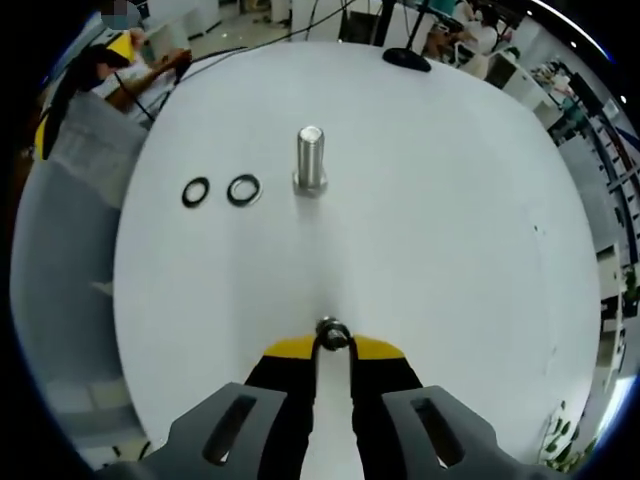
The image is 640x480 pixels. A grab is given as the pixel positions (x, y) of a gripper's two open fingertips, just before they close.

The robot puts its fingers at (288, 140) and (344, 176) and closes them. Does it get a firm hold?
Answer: Yes

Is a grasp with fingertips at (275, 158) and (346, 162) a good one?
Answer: Yes

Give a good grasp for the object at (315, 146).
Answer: [[290, 150], [332, 171]]

